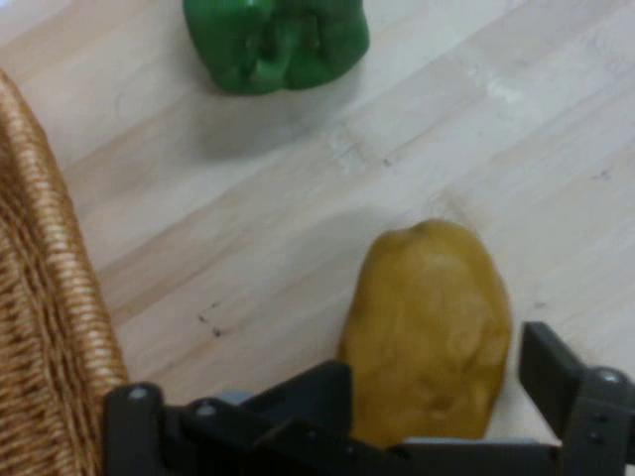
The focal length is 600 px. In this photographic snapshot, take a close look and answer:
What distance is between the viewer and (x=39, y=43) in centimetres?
27.8

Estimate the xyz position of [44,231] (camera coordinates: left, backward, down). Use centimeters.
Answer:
(9.4, -20.8, -0.2)

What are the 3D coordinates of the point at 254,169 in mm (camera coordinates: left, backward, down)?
(27, -251, -29)

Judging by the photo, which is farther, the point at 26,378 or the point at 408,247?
the point at 26,378

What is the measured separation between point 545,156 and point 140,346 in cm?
17.6

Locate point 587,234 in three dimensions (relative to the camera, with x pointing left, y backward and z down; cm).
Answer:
(-10.2, -22.9, -0.1)

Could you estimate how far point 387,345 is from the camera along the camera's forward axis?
17.2 centimetres

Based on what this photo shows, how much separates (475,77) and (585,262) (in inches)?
3.42

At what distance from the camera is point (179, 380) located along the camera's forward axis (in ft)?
0.759

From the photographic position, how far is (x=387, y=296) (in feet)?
0.580

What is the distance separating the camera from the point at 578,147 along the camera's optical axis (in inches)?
9.37

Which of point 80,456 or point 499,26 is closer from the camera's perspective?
point 80,456

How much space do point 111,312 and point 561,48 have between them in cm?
21.3

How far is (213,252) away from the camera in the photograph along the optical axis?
243 mm

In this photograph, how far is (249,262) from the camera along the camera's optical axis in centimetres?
24.1

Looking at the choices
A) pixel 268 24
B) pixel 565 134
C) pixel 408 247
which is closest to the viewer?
pixel 408 247

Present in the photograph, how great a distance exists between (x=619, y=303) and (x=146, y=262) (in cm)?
18.2

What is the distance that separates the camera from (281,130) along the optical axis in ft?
0.835

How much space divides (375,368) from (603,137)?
0.458ft

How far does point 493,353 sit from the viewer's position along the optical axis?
17.6 cm

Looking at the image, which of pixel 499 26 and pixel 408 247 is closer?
pixel 408 247

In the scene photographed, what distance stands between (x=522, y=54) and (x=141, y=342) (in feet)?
0.638

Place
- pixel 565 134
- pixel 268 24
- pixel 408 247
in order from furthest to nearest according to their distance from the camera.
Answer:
1. pixel 565 134
2. pixel 268 24
3. pixel 408 247
